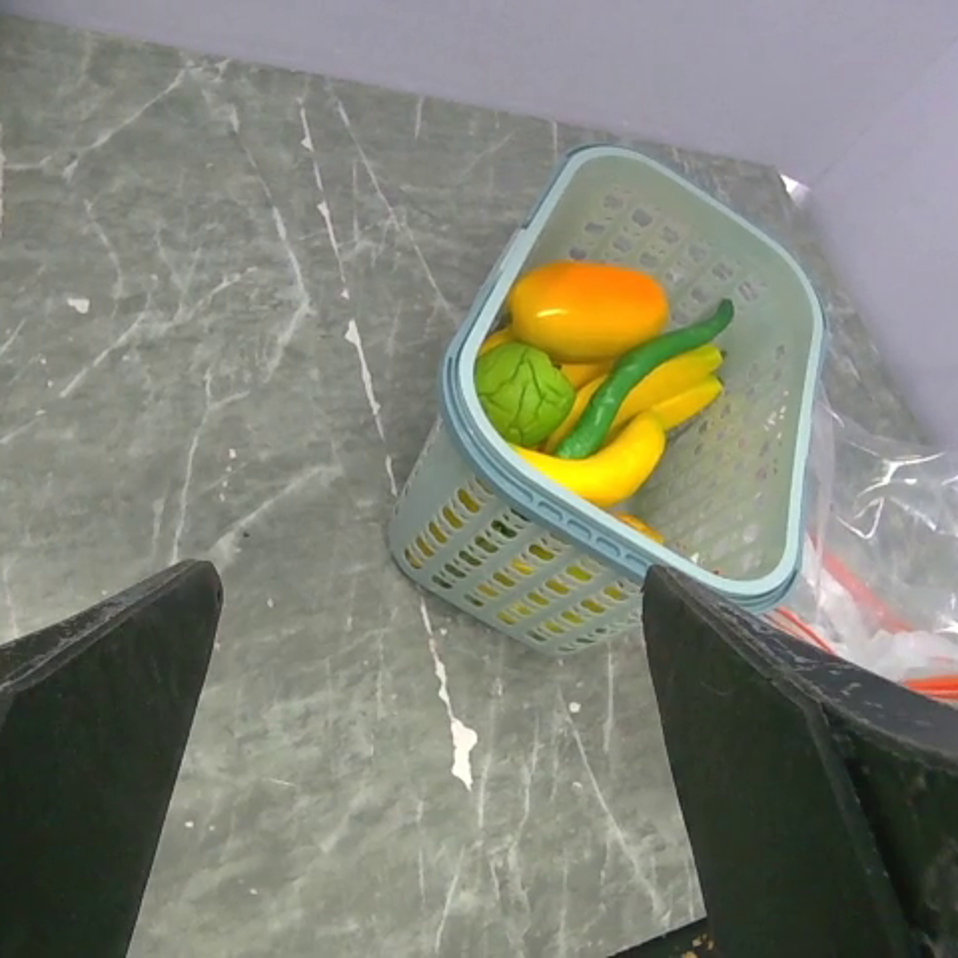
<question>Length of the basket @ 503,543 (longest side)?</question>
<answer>12.0 in.</answer>
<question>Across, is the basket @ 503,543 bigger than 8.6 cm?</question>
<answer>Yes</answer>
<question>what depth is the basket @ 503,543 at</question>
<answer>About 15.4 in from the camera.</answer>
